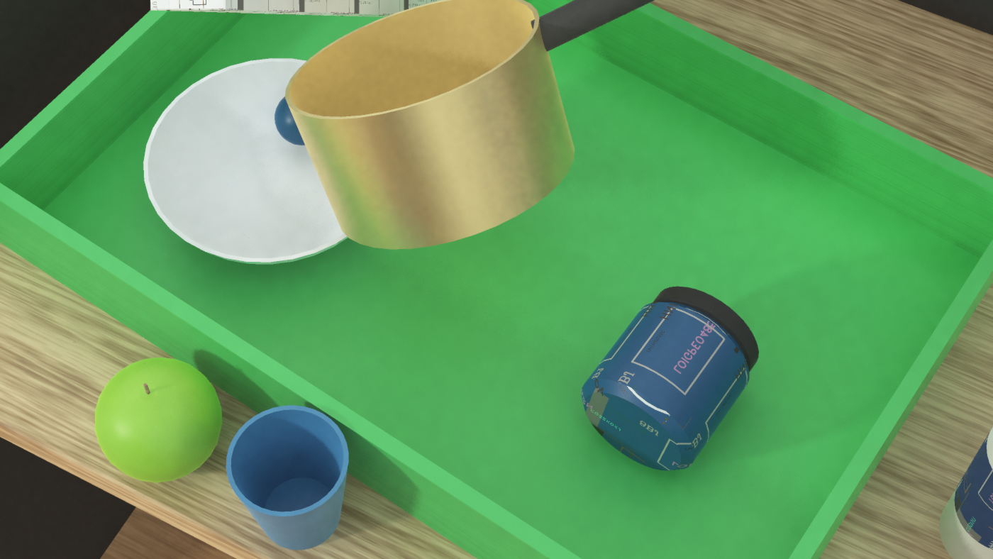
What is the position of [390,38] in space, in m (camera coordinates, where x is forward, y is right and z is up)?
(1.085, -0.073, 0.165)

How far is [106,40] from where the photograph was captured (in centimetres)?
133.8

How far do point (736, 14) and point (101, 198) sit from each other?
20.06 inches

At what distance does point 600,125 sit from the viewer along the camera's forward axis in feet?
3.89

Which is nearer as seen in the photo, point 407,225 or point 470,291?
point 407,225

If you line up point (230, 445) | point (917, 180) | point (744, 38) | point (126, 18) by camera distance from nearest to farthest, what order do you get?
1. point (230, 445)
2. point (917, 180)
3. point (744, 38)
4. point (126, 18)

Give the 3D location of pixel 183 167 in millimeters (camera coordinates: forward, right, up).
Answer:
(1143, -226, 81)

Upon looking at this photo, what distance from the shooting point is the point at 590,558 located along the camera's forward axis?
39.48 inches

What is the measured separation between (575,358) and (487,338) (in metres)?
0.06

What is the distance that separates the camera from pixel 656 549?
39.62 inches

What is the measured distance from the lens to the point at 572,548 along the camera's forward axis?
1.01 metres

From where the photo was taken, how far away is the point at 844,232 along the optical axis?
1.14 metres

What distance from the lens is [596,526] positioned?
101.5cm

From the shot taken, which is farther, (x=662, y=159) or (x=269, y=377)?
(x=662, y=159)

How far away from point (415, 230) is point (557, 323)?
0.16 meters

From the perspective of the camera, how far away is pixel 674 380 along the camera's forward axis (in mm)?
977

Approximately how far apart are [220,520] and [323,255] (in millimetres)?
209
